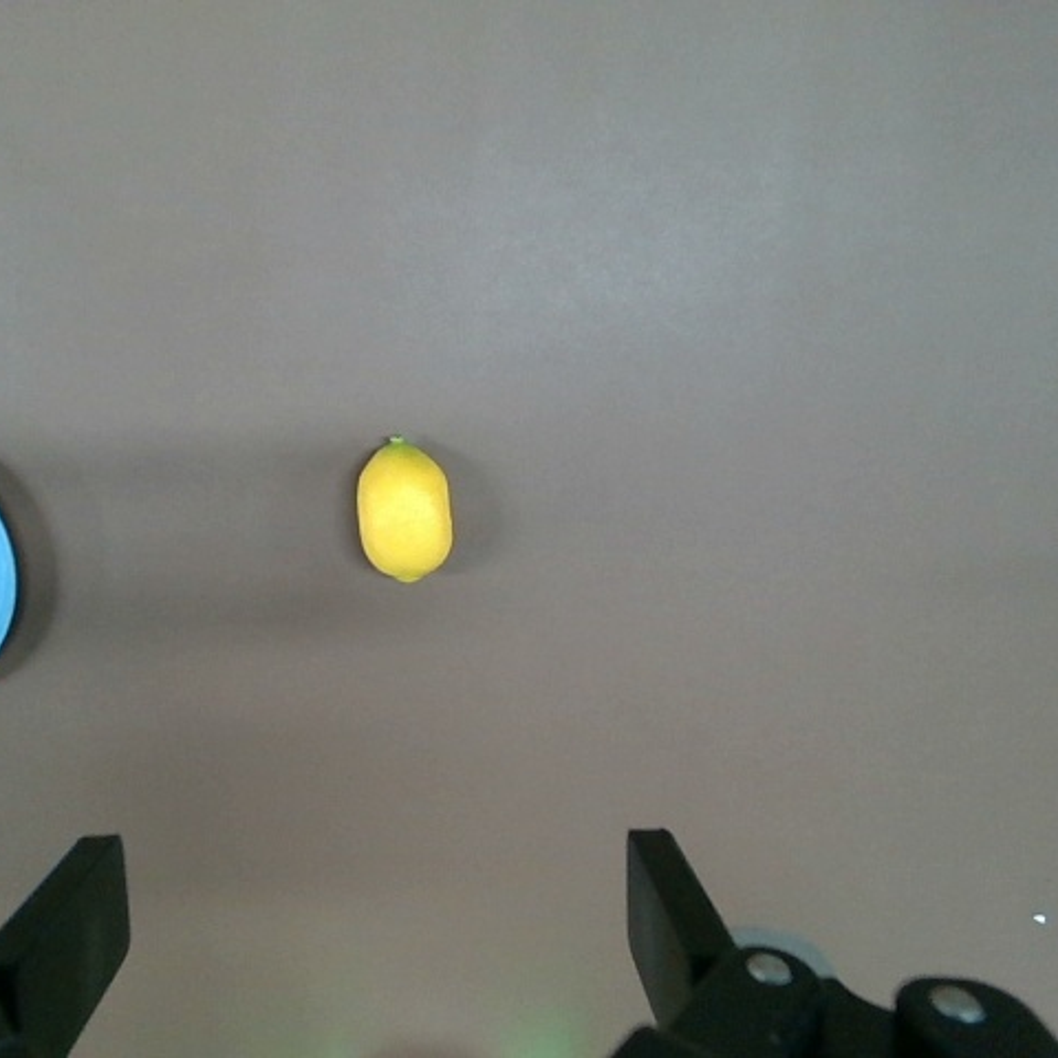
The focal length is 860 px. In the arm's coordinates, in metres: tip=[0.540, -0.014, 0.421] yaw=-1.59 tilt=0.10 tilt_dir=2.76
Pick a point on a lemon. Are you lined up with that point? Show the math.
Lemon: pixel (402, 486)
Spot straight below the gripper: (432, 505)
Error right in the image ~ -0.018 m
Error up in the image ~ 0.012 m
Image right, in the arm's axes = (cos(yaw), sin(yaw)) = (cos(-1.59), sin(-1.59)) = (-0.019, -1.000)
Image up, in the arm's axes = (-sin(yaw), cos(yaw)) = (1.000, -0.019)
Move = error right * image right + error up * image up = -0.018 * (-0.019, -1.000) + 0.012 * (1.000, -0.019) = (0.012, 0.018) m
New position = tip + move = (0.540, -0.014) + (0.012, 0.018) = (0.552, 0.004) m
Length of the move = sqrt(0.012**2 + 0.018**2) = 0.022 m
Lined up (within 0.02 m)? 0.022 >= 0.02, so no
